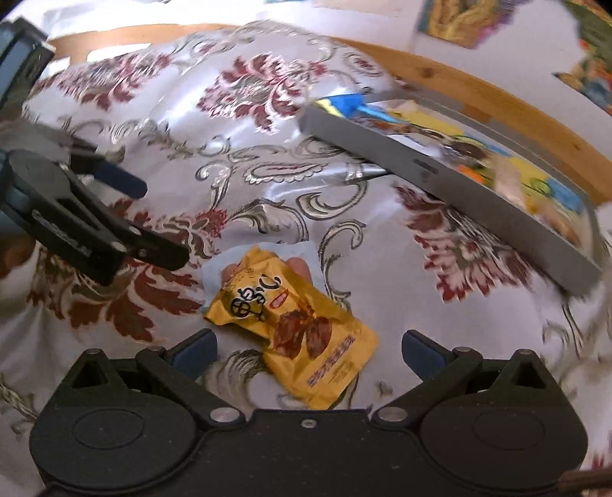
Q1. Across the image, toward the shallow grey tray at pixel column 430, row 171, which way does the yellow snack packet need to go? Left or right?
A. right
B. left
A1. A. right

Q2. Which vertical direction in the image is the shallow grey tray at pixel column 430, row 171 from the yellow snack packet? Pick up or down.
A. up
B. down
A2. A. up

